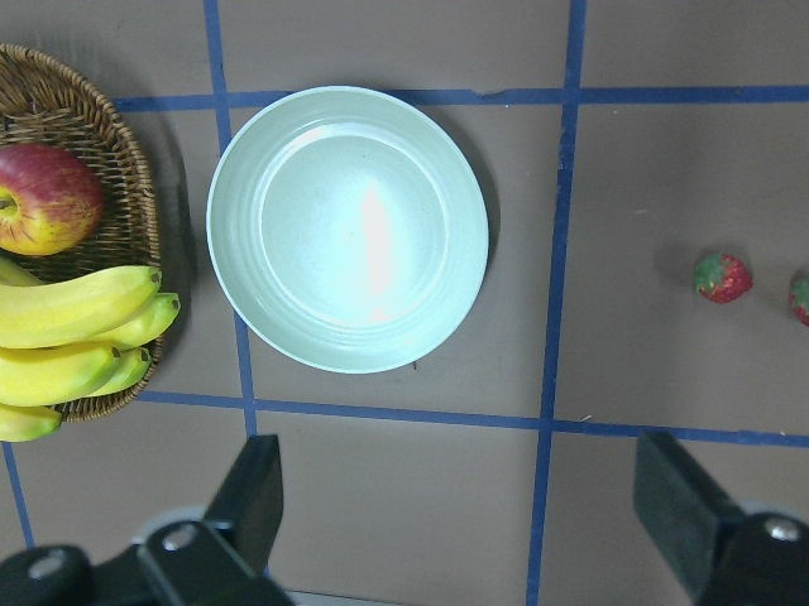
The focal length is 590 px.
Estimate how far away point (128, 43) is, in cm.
41.2
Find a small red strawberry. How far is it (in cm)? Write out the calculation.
Location: (723, 278)
Edge pixels: (709, 255), (732, 300)
Size in the image = √((732 - 709)² + (300 - 255)²) = 51 px
Physical size ≈ 3.2 cm
Depth = focal length · physical size / size in the image = 590 · 3.2 / 51 = 37.0 cm
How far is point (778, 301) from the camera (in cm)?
39.7
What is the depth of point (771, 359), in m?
0.409
